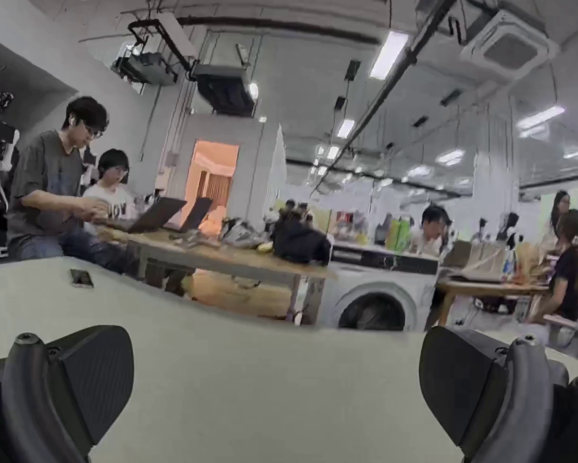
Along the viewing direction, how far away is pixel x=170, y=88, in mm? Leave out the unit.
5198
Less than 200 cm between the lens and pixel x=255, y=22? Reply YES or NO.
NO.
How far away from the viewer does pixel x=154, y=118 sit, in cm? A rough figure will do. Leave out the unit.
521
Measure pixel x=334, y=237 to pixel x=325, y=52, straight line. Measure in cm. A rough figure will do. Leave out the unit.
624
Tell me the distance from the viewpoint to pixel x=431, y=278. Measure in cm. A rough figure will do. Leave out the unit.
123
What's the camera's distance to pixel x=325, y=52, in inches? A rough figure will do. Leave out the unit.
224
